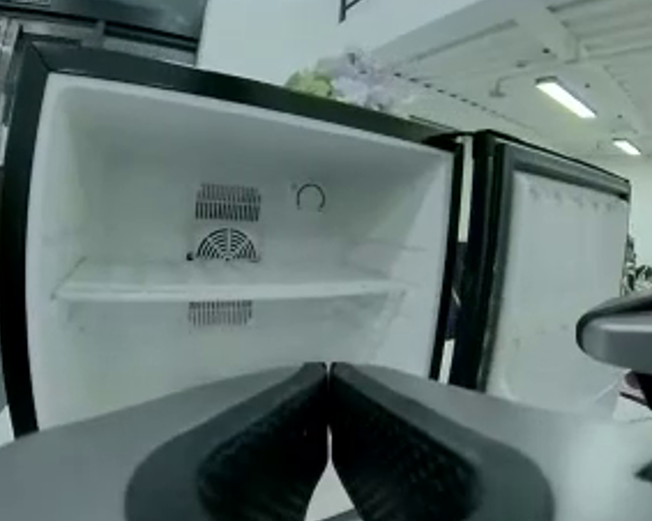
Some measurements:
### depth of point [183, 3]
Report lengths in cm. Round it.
Approximately 262 centimeters.

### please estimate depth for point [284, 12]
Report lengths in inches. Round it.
Approximately 112 inches.

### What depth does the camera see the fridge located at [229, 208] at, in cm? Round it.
Approximately 46 centimeters.

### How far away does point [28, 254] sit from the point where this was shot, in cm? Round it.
Approximately 20 centimeters.

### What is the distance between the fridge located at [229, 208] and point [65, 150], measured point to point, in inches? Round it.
Approximately 10 inches.

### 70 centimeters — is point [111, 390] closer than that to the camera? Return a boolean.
True

